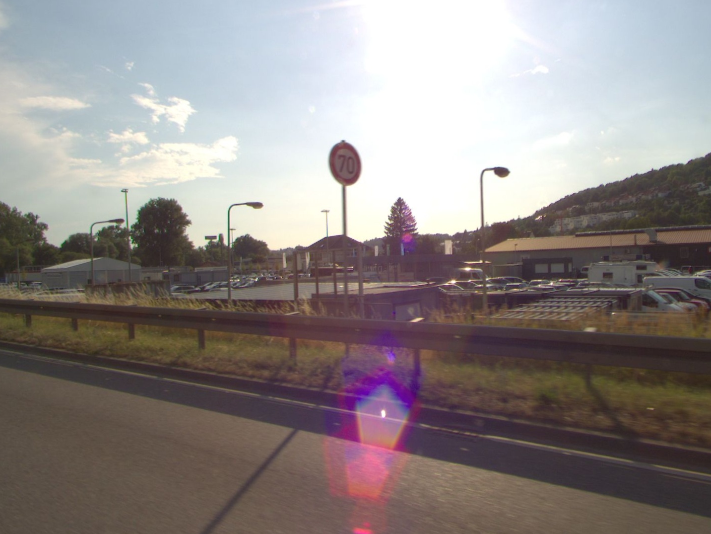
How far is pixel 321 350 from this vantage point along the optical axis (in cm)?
875

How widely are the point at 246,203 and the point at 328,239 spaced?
149 ft

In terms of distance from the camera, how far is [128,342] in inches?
355

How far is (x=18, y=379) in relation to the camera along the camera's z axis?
7157 millimetres

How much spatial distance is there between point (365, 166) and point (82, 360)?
5.62 metres

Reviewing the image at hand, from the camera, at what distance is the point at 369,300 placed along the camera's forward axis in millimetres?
14369

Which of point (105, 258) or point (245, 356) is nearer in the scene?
point (245, 356)

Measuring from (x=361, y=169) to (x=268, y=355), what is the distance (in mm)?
2961

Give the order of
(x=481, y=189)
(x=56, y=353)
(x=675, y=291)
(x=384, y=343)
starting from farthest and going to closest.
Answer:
(x=675, y=291) → (x=481, y=189) → (x=56, y=353) → (x=384, y=343)

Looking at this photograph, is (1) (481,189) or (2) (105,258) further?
(2) (105,258)

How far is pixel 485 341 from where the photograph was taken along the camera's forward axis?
5101mm

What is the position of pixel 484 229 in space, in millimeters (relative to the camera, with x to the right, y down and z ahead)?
(3218, -905, 11879)

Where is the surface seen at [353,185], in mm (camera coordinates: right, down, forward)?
(-20, -1159, 7178)

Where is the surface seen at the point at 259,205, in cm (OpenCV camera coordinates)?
(-354, -220, 1860)

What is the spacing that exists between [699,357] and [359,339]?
3517 millimetres

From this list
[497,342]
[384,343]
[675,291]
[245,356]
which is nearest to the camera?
[497,342]

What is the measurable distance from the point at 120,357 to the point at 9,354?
271cm

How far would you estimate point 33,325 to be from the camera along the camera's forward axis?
1168 centimetres

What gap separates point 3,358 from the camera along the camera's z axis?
8.72 m

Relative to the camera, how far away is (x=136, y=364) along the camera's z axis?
7.69 m

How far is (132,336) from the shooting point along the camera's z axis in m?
9.44

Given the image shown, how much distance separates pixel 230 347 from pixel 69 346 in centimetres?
302

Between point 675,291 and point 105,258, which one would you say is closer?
point 675,291
